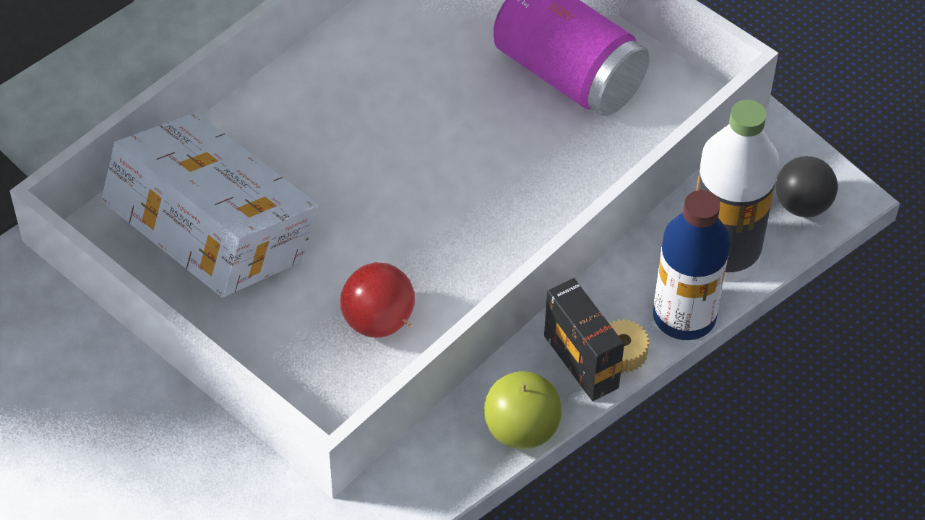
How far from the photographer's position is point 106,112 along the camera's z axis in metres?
2.092

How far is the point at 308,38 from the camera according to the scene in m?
2.147

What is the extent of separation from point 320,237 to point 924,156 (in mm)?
1517

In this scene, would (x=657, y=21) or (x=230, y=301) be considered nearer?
(x=230, y=301)

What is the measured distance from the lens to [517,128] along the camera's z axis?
6.827 ft

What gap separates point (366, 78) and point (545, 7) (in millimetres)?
192

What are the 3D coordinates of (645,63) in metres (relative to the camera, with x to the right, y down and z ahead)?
(0.175, -0.188, 2.073)

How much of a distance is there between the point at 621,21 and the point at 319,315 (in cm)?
46.0

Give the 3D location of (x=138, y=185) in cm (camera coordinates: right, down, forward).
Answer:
(-28.8, -6.6, 193.3)

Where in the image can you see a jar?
[573, 50]

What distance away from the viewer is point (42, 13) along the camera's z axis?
6.492 feet

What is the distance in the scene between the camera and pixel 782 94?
3.336 metres

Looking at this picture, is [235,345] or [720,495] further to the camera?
[720,495]

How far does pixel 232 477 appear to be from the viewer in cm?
185.0

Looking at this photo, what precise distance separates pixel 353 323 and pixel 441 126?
26.8 cm

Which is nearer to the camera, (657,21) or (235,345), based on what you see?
(235,345)

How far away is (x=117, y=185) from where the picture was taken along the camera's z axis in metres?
1.951

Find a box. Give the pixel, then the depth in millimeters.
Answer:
[209, 203], 1900 millimeters

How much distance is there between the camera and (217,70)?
2064mm
